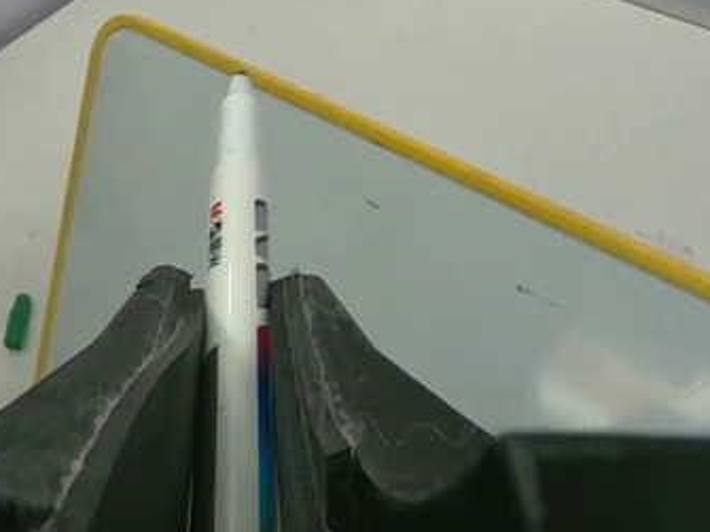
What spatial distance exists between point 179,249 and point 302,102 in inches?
3.62

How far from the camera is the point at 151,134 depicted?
39.9 centimetres

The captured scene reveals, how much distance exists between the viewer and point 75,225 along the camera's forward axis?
1.455 ft

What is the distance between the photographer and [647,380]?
0.985ft

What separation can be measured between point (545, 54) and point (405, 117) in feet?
0.412

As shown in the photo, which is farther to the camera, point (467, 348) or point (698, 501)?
point (467, 348)

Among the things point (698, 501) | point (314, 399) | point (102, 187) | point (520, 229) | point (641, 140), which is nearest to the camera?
point (698, 501)

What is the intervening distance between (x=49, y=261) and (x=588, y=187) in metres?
0.377

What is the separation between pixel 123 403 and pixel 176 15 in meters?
0.782

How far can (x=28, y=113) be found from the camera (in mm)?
754

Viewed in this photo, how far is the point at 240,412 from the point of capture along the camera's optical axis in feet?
0.376

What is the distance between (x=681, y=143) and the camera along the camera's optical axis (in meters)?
0.649

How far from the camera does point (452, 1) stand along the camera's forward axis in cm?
78.0

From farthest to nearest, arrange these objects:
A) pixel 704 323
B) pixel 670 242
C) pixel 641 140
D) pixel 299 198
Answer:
pixel 641 140 > pixel 670 242 > pixel 299 198 > pixel 704 323

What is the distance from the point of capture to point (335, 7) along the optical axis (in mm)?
793

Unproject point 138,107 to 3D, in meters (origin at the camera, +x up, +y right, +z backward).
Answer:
(0.072, -0.097, -0.403)

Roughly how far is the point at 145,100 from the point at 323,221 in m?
0.119

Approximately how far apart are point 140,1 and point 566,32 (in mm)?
388

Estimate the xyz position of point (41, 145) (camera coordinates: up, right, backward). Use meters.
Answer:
(0.098, -0.257, -0.725)

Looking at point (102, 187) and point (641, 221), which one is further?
point (641, 221)

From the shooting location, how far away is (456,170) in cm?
31.4

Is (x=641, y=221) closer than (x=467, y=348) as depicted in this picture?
No

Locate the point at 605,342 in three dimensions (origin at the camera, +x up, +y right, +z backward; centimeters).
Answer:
(-2.3, 7.7, -30.2)
